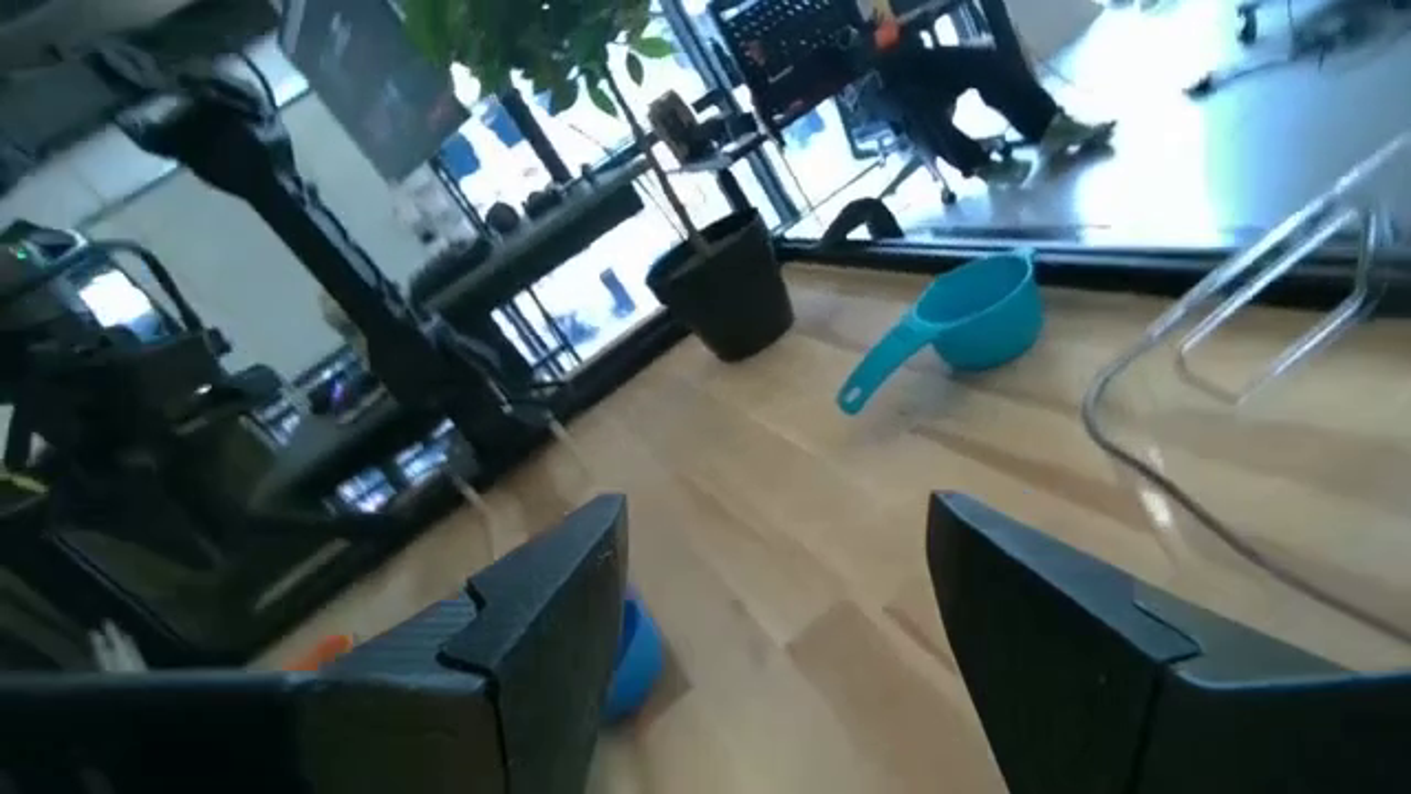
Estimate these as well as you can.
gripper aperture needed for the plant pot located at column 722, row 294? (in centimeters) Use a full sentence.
The plant pot located at column 722, row 294 is approximately 9.3 cm in width.

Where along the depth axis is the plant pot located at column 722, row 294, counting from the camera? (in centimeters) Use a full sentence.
The plant pot located at column 722, row 294 lies at roughly 60.1 cm from the camera.

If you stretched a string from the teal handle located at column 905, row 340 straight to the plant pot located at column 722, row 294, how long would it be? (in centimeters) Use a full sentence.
A straight line from the teal handle located at column 905, row 340 to the plant pot located at column 722, row 294 would be 22.1 cm long.

